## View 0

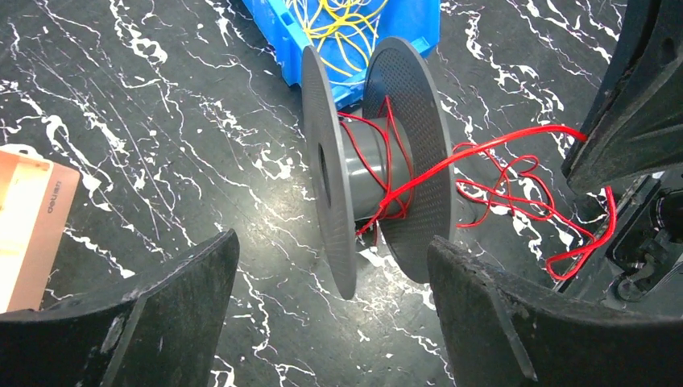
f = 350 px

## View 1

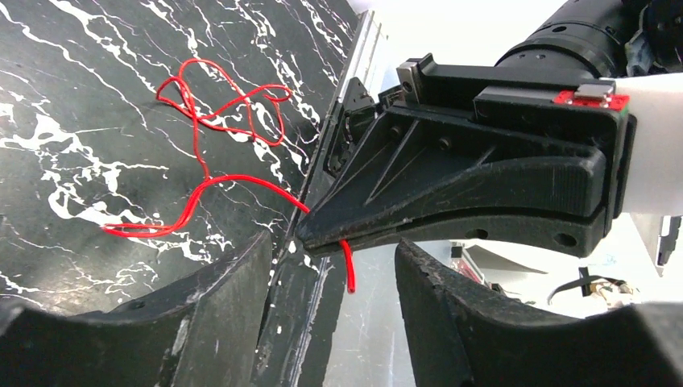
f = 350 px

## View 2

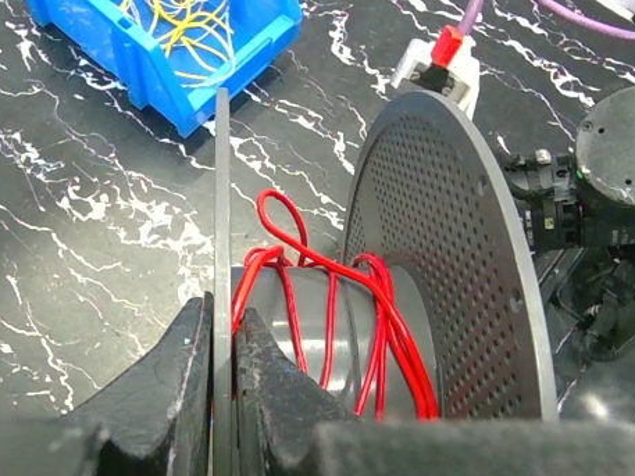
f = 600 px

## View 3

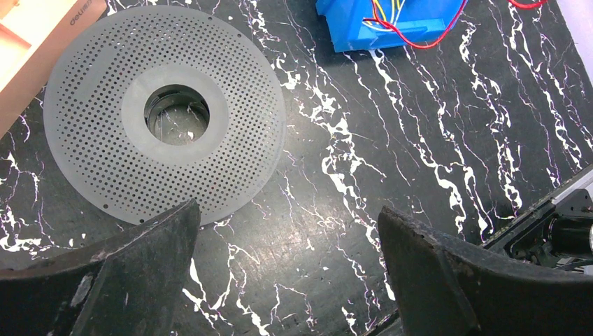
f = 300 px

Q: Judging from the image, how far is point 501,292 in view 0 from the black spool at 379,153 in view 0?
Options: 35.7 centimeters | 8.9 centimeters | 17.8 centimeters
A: 17.8 centimeters
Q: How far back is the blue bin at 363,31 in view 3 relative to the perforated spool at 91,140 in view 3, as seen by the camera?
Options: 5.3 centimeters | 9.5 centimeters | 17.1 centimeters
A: 9.5 centimeters
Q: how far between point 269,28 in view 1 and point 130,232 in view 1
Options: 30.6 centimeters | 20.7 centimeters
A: 30.6 centimeters
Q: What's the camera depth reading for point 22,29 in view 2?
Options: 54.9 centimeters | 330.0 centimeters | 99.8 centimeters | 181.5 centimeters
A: 54.9 centimeters
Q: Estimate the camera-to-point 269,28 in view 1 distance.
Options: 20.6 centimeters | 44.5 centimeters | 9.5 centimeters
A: 44.5 centimeters
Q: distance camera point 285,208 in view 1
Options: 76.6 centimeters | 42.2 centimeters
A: 42.2 centimeters
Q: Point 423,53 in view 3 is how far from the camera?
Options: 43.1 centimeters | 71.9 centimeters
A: 43.1 centimeters
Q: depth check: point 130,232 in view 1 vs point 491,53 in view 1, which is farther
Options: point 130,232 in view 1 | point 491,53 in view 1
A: point 491,53 in view 1
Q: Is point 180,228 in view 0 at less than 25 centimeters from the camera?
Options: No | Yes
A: No
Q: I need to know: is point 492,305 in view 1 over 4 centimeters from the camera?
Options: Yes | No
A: Yes
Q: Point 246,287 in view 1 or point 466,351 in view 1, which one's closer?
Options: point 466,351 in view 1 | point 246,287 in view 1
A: point 466,351 in view 1
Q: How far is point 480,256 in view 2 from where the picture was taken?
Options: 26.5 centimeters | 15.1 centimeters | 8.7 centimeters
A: 15.1 centimeters
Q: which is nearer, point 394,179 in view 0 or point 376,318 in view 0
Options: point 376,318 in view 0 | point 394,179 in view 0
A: point 394,179 in view 0
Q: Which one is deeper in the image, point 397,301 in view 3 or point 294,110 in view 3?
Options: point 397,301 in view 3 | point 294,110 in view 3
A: point 294,110 in view 3
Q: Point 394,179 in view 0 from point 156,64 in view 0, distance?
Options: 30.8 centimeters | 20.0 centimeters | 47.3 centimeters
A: 30.8 centimeters
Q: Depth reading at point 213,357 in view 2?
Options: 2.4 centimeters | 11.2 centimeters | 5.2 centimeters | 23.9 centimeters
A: 11.2 centimeters
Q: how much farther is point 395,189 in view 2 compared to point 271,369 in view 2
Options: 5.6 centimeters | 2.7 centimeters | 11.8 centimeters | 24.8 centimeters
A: 11.8 centimeters
